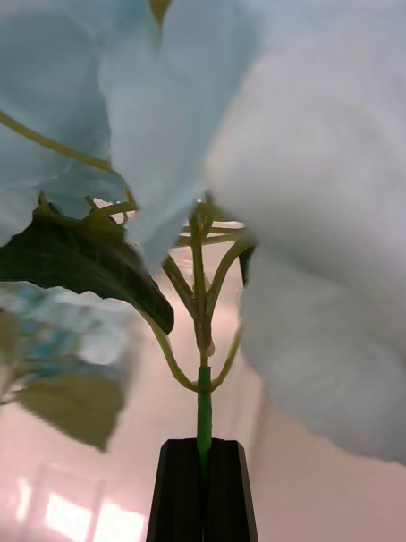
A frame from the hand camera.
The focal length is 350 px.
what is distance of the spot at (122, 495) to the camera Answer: Looks like 310 mm.
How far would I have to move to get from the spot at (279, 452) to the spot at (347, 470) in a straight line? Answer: Roughly 61 mm.
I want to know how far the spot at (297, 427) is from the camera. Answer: 318 mm or so.
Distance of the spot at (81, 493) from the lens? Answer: I'd estimate 314 mm.
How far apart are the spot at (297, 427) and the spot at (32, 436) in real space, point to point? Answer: About 247 mm.
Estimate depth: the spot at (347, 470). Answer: About 307 mm.
